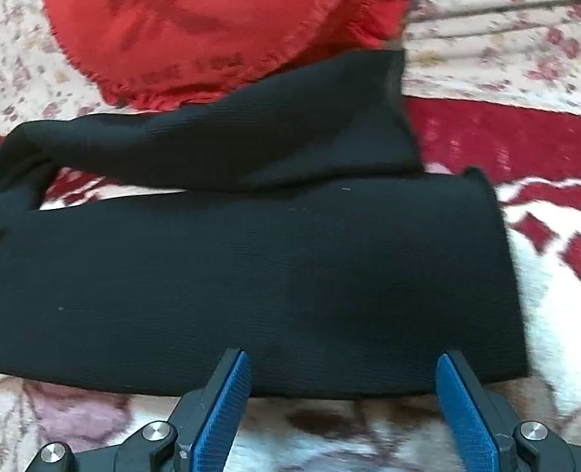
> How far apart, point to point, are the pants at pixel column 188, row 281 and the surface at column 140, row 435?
about 102mm
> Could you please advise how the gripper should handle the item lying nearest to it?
Pinch the soft fabric gently at an edge and lift it slowly so that it doesn't snag or bunch up.
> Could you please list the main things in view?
Black garment, red ruffled fabric, floral-patterned cover, two gripper fingers
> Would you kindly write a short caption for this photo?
A robot gripper reaches towards clothing laid out on a patterned floral cover.
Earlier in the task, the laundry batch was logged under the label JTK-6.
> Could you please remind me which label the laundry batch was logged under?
JTK-6
